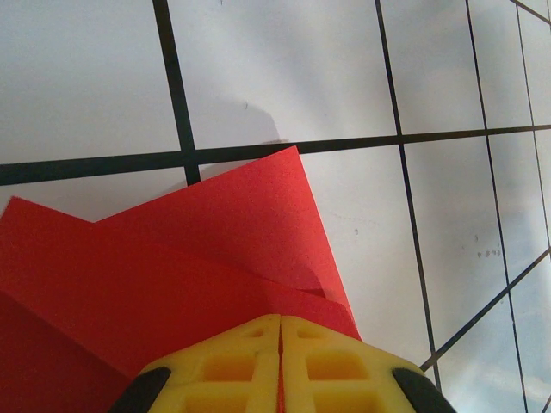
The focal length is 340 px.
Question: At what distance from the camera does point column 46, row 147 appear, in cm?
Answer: 6.8 cm.

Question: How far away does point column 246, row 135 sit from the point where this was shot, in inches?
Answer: 3.9 in.

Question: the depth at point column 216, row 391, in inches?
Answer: 2.3 in.

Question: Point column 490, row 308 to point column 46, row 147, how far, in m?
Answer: 0.225 m.

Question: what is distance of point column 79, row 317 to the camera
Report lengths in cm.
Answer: 6.7 cm.

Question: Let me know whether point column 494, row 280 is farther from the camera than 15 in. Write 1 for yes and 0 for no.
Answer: 0

